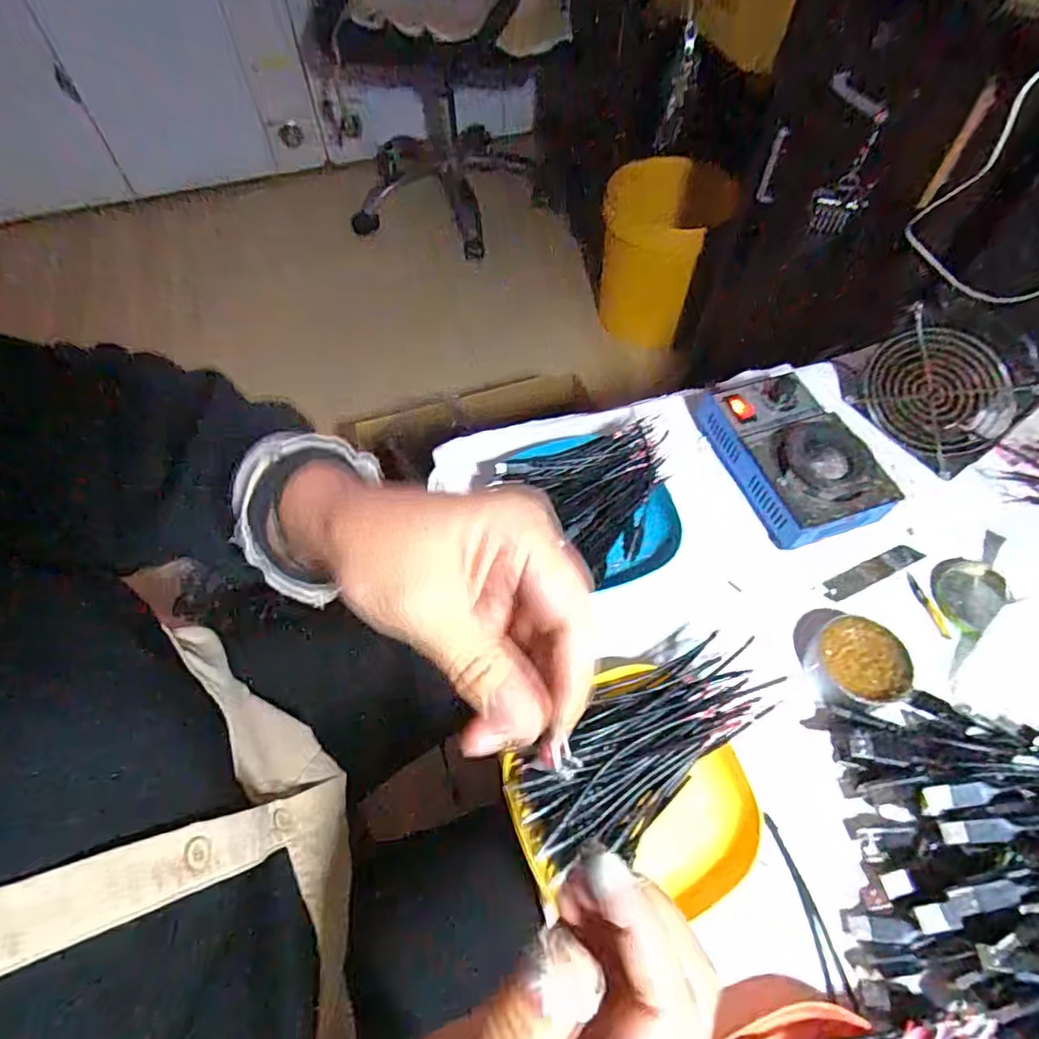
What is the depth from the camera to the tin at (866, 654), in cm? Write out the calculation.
Edges: (822, 626), (908, 694)
Real span across the view ≈ 7.8 cm
Span in pixels = √((908 − 822)² + (694 − 626)²) = 110 px
Focal length ≈ 580 px
Distance = focal length × real span ÷ span in pixels = 580 × 7.8 ÷ 110 = 41.1 cm
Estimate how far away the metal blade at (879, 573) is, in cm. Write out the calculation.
Edges: (824, 595), (915, 549)
Real span across the view ≈ 8.2 cm
Span in pixels = √((915 − 824)² + (595 − 549)²) = 102 px
Distance = focal length × real span ÷ span in pixels = 580 × 8.2 ÷ 102 = 46.6 cm
